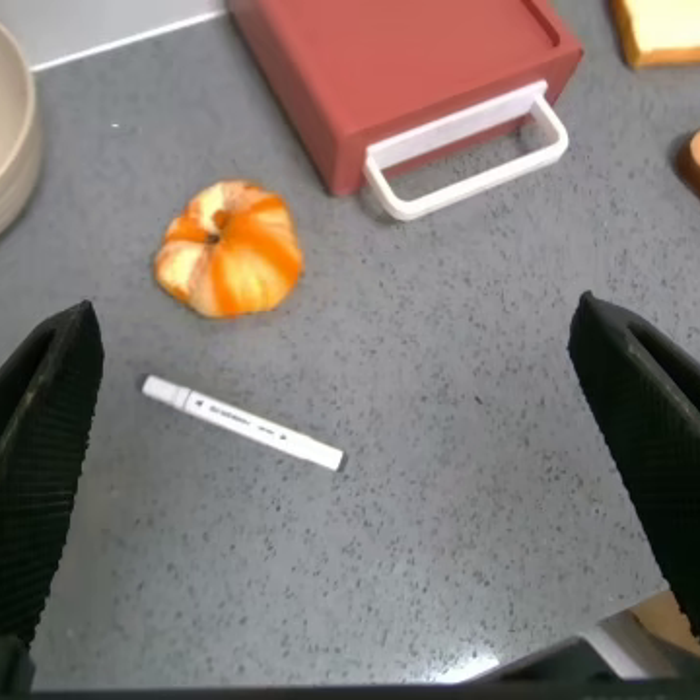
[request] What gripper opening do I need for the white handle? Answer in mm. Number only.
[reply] 60
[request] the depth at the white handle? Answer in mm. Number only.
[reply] 459
